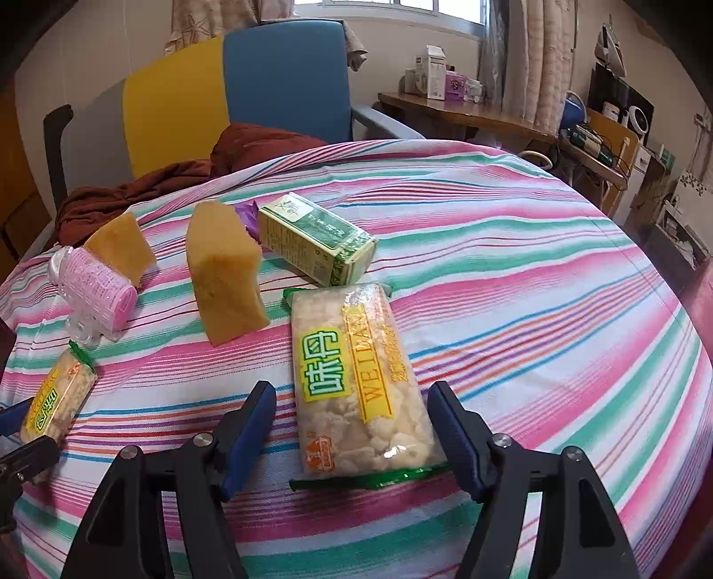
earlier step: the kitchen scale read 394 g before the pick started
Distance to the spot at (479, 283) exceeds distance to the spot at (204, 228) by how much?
4.7 centimeters
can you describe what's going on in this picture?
a gripper is reaching toward a clear snack packet with green ends on a table. around it are another packet, a small green and white box, a pink bottle-like item and a couple of tan wedge-shaped pieces. behind the table there's a chair with a brownish-red cloth on it and a cluttered desk by the window.
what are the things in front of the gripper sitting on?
a table with a striped cloth
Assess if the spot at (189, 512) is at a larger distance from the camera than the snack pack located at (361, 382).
No
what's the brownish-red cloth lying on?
it's on the chair with the yellow and blue backrest.
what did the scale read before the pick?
394 g
